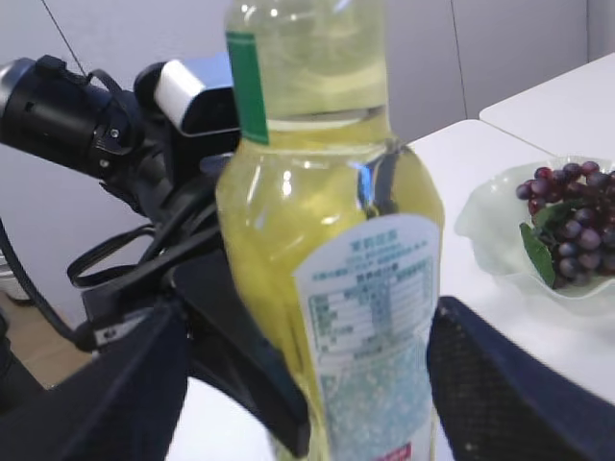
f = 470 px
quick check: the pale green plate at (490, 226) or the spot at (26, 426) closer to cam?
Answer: the spot at (26, 426)
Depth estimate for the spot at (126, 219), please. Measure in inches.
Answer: 46.9 in
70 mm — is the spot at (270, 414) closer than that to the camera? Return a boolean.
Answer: false
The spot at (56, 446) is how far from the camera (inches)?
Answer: 2.5 in
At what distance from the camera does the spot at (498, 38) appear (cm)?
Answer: 122.9 cm
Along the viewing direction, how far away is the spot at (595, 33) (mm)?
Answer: 1331 mm
